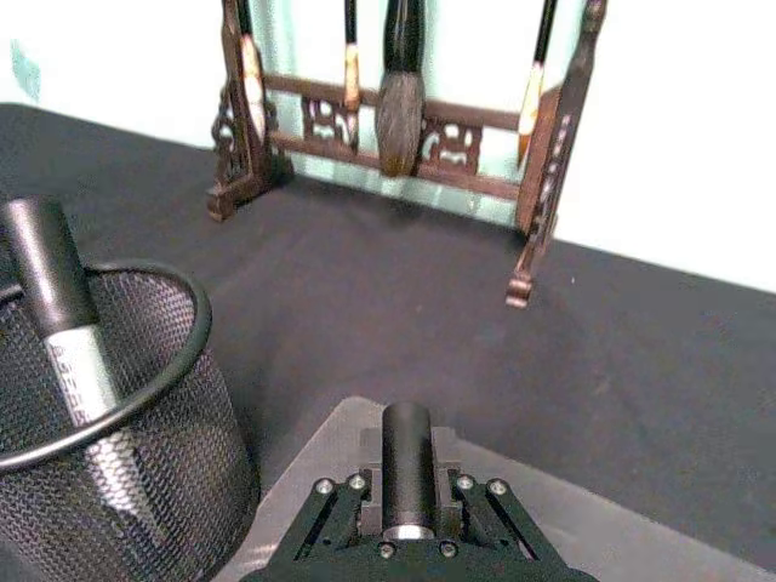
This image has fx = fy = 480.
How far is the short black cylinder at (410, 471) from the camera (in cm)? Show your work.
Real size ~ 1.5 cm
Opposite edges: (382, 471), (433, 471)
Size in pixels = 433 - 382 = 51 px
Depth = focal length * real size / size in pixels = 480 * 1.5 / 51 = 14.1 cm
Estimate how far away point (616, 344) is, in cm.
27.7
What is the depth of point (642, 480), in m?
0.208
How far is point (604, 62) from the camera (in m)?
0.296
